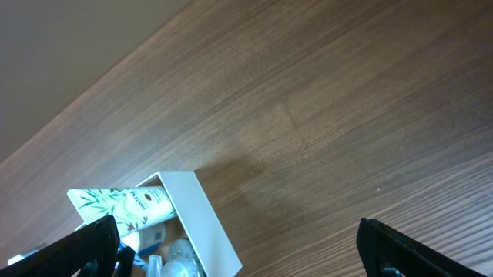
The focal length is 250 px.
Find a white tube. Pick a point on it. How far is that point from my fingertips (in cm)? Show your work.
Where the fingertips would meet: pixel (243, 229), depth ≈ 9.5 cm
White tube: pixel (139, 206), depth ≈ 31.1 cm
Ahead = object depth - fingertip depth = 31.1 - 9.5 = 21.6 cm
Right of the fingertips ≈ -13.0 cm
Down from the fingertips ≈ 5.1 cm
Distance = sqrt(ahead^2 + right^2 + down^2) = sqrt(21.6^2 + (-13.0)^2 + 5.1^2) = 25.7 cm
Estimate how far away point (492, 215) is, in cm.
31.9
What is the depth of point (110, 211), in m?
0.281
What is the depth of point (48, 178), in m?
0.581
